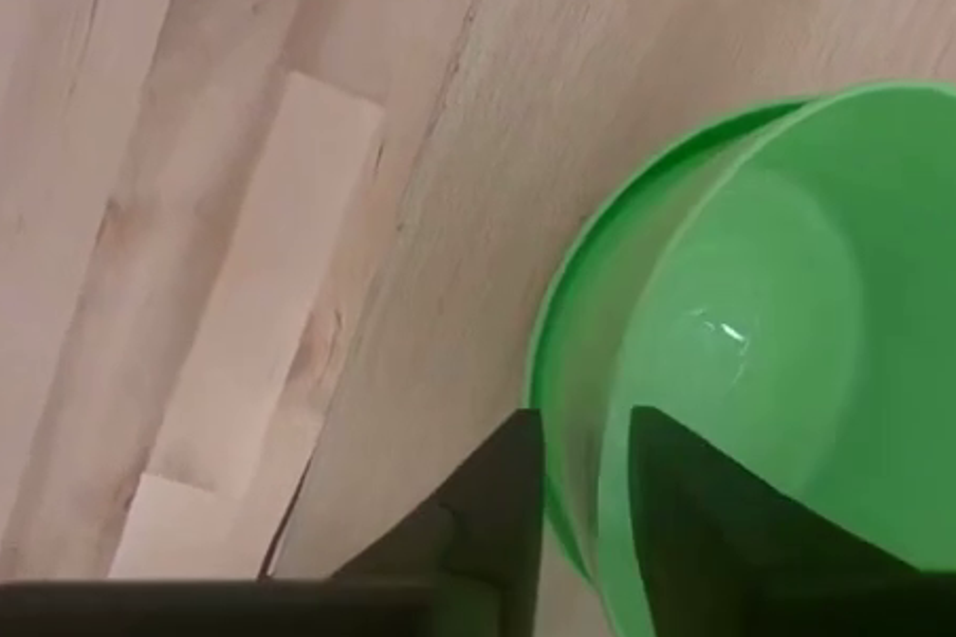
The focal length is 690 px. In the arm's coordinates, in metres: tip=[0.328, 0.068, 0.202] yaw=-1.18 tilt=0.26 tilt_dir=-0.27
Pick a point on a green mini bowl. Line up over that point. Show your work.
Green mini bowl: at (849, 337)
Going straight down, the gripper lands at: (525, 354)
Error right in the picture ≈ 0.085 m
Error up in the picture ≈ 0.003 m
Picture right, in the arm's axes = (cos(yaw), sin(yaw)) = (cos(-1.18), sin(-1.18)) = (0.381, -0.925)
Picture up, in the arm's axes = (-sin(yaw), cos(yaw)) = (0.925, 0.381)
Move = error right · picture right + error up · picture up = 0.085 · (0.381, -0.925) + 0.003 · (0.925, 0.381) = (0.035, -0.077) m
Target = tip + move = (0.328, 0.068) + (0.035, -0.077) = (0.363, -0.009) m
Length of the move = √(0.035² + (-0.077)²) = 0.085 m
Lined up already (within 0.02 m)? 0.085 ≥ 0.02, so no
